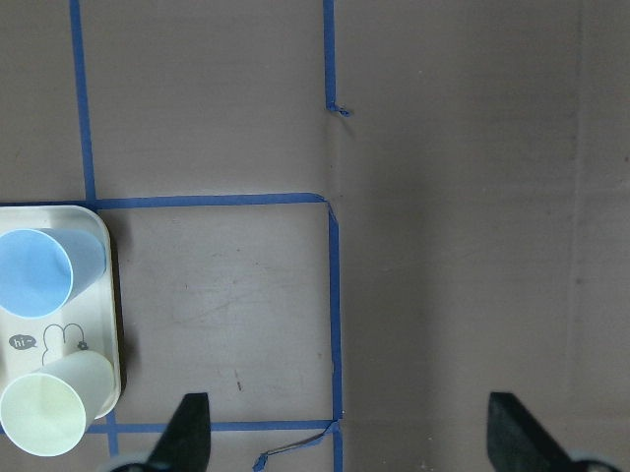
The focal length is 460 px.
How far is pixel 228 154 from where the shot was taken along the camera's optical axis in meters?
0.446

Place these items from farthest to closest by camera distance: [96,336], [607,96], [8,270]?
1. [96,336]
2. [607,96]
3. [8,270]

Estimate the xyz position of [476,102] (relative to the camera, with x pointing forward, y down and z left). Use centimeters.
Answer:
(43.7, -13.0, -15.3)

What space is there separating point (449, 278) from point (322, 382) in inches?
6.65

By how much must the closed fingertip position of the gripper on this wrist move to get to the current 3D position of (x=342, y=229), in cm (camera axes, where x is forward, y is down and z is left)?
(29.5, -6.6, -1.2)

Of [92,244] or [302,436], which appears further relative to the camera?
[302,436]

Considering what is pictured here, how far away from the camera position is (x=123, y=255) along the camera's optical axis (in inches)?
18.21

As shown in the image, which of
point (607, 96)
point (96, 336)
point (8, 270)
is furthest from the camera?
point (96, 336)

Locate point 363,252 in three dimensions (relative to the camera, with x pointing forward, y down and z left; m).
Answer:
(0.458, 0.014, -0.046)

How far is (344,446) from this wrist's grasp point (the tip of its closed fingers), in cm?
36.5

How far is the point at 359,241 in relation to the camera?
45.6cm

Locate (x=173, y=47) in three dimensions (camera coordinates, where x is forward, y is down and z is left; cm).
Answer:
(43.4, -18.1, 13.7)

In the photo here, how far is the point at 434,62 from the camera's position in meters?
0.433

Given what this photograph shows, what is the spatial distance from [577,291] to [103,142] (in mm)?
495

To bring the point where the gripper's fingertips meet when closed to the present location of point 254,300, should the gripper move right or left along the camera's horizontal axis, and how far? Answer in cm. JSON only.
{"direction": "left", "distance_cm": 7.7}

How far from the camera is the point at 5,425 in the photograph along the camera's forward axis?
0.399 meters

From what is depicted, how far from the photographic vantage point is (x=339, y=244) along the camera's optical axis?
0.457 meters

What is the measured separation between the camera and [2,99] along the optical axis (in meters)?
0.442

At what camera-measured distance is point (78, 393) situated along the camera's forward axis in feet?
1.305

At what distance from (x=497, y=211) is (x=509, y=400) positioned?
34.4 centimetres

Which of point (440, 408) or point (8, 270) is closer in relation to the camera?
point (8, 270)

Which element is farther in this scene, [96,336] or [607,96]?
[96,336]

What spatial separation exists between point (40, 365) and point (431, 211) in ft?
1.429

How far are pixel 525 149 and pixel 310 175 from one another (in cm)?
21.0

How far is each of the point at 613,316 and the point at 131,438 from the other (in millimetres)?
519

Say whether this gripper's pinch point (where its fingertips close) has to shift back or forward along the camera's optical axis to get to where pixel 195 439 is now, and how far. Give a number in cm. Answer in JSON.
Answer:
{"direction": "back", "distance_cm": 3.3}

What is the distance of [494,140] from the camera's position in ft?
1.449
